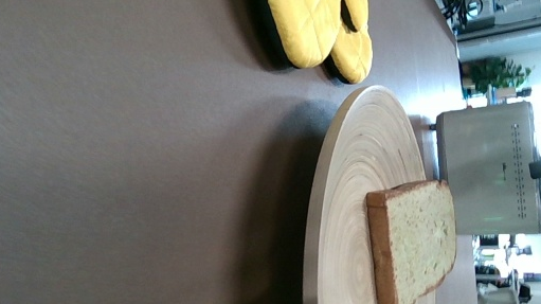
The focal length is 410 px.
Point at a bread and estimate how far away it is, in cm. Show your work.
Pixel: (411, 216)
Edges: (407, 184), (420, 295)
Size in pixels = √((420 - 407)² + (295 - 184)²) = 112 px
Physical size ≈ 11.5 cm
Depth = focal length × physical size / size in pixels = 410 × 11.5 / 112 = 42.1 cm
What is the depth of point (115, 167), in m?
0.154
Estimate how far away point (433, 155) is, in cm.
80.6
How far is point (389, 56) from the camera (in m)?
0.547
